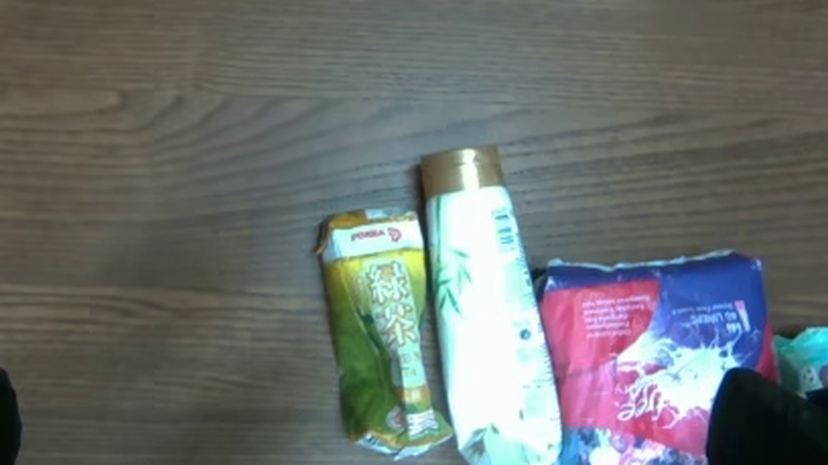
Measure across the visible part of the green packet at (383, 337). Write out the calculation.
Real size: about 13.5 cm
Edges: (365, 212), (402, 457)
Apparent size = sqrt((402 - 365)^2 + (457 - 212)^2) = 248 px
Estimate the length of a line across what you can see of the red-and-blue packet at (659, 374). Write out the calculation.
Real size: about 12.3 cm
Edges: (557, 383), (773, 365)
Apparent size = sqrt((773 - 557)^2 + (383 - 365)^2) = 217 px
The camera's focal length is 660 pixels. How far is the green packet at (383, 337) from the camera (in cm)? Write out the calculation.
Distance = focal length * real size / apparent size = 660 * 13.5 / 248 = 35.9 cm
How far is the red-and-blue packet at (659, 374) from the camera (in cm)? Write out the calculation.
Distance = focal length * real size / apparent size = 660 * 12.3 / 217 = 37.4 cm
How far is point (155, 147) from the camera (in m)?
0.416
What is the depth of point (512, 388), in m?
0.369
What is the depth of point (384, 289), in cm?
36.4
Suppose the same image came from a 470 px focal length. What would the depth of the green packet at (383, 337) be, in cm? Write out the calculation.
Distance = focal length * real size / apparent size = 470 * 13.5 / 248 = 25.6 cm
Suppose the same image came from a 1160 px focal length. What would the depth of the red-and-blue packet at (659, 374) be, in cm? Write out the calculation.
Distance = focal length * real size / apparent size = 1160 * 12.3 / 217 = 65.8 cm
